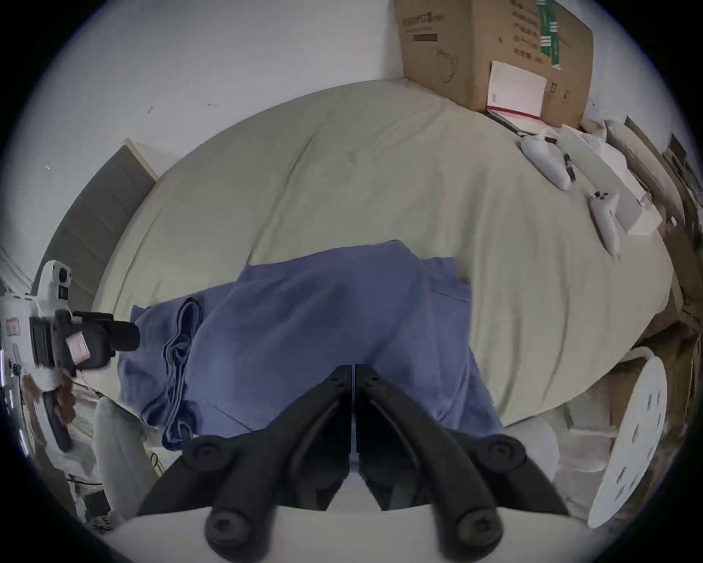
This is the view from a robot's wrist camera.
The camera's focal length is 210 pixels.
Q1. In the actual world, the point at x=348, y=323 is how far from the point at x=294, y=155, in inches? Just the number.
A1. 13.4

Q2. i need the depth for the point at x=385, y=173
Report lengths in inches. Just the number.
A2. 10.0

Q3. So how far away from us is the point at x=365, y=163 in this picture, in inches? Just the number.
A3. 10.8

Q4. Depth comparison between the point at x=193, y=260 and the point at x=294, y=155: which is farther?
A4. point at x=294, y=155

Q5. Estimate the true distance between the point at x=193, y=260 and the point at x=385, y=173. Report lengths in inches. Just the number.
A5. 12.2

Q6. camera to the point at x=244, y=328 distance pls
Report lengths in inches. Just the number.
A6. 6.2

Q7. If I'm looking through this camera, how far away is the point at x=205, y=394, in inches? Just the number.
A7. 5.7

